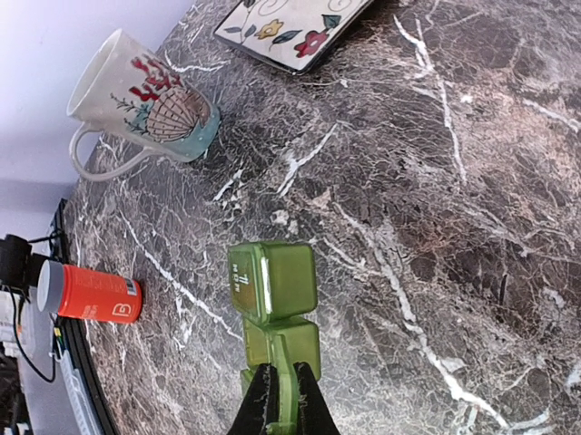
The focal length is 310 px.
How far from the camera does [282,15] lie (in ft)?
0.974

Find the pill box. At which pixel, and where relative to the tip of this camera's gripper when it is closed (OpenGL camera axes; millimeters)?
(272, 283), offset (-3, 30, -9)

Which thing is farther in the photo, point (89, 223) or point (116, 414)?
point (89, 223)

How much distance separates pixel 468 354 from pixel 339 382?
3.16 inches

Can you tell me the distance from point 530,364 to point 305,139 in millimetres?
220

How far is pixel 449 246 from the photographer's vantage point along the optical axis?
161mm

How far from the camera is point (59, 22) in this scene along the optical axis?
397 mm

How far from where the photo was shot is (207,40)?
1.305 feet

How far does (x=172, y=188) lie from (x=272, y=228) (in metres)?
0.153

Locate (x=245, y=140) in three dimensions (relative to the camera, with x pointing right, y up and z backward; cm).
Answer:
(-3.4, 7.2, -28.1)

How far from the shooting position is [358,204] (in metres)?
0.201

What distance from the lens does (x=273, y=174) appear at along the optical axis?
25.0cm

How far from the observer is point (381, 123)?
0.207m

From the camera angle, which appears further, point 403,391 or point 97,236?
point 97,236

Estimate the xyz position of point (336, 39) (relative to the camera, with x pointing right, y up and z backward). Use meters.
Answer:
(0.046, 0.150, -0.229)

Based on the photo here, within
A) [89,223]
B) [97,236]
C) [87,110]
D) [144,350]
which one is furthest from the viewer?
[89,223]

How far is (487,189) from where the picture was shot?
0.509 feet

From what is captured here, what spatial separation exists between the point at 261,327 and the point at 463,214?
0.436 feet
